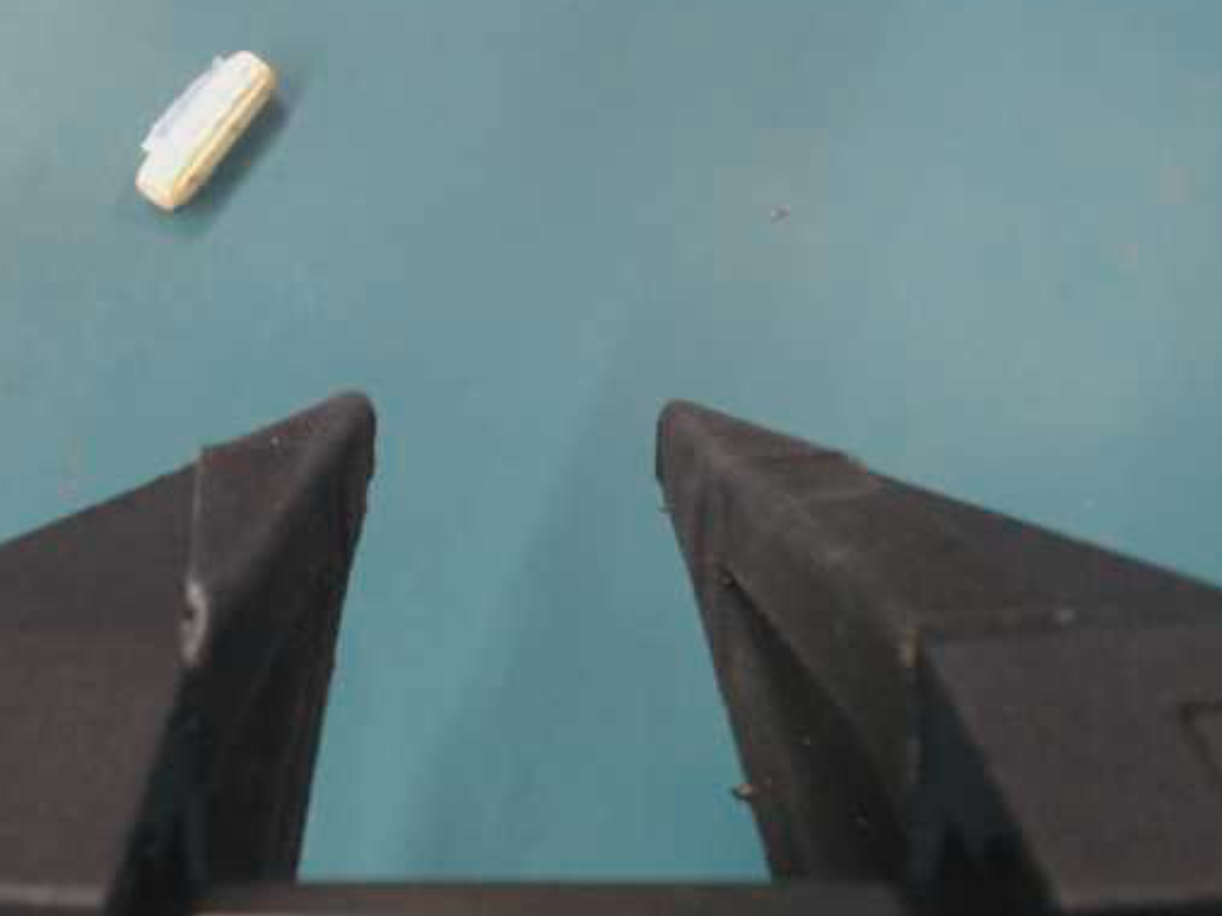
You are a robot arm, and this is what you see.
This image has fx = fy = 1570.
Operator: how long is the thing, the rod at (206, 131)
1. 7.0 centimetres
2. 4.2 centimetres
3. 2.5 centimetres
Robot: 3.
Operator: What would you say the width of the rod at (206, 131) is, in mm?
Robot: 10 millimetres
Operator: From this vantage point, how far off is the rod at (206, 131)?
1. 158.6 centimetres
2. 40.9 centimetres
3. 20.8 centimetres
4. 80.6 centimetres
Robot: 3.
